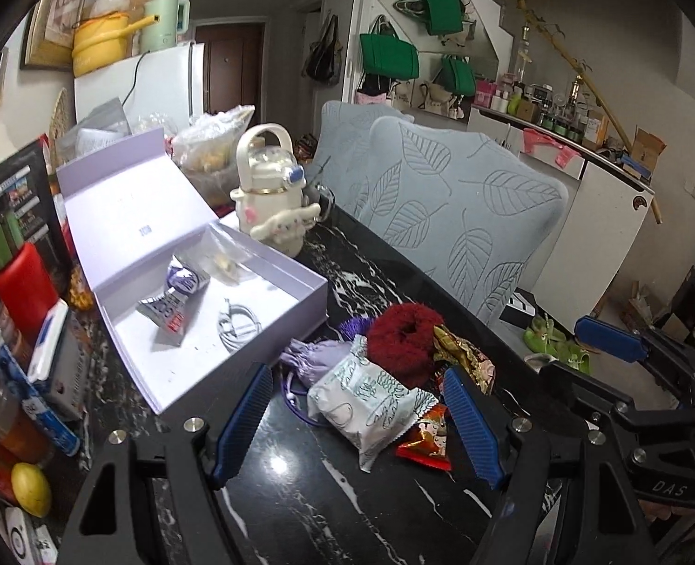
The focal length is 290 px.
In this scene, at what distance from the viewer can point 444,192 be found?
1.695 feet

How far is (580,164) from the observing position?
3.011ft

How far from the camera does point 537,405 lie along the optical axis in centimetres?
25.7

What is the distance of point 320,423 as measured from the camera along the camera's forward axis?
0.789 ft

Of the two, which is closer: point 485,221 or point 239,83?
point 485,221

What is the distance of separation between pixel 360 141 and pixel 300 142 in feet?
5.948

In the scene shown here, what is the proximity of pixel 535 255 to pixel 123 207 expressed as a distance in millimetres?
1733

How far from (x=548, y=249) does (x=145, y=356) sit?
1.695 meters

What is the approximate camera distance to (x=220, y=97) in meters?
2.881

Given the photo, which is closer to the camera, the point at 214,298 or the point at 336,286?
the point at 214,298

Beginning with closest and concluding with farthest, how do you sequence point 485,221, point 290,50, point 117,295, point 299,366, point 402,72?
point 299,366, point 117,295, point 485,221, point 402,72, point 290,50

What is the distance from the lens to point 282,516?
16.8 cm

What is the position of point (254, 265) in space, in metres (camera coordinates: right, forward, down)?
(-0.131, 0.388, -0.025)

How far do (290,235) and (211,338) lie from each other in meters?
0.164

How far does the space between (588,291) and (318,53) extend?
2488 millimetres

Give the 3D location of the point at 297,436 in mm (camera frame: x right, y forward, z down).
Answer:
(-46, 228, 138)

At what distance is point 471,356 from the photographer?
0.241 m

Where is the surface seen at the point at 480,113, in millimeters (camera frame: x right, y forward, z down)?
(783, 1359, -1019)

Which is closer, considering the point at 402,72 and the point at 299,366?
the point at 299,366

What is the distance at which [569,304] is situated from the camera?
4.099ft

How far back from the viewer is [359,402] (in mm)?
210

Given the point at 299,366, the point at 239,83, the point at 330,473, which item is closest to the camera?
the point at 330,473

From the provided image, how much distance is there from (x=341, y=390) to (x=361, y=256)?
0.273 meters
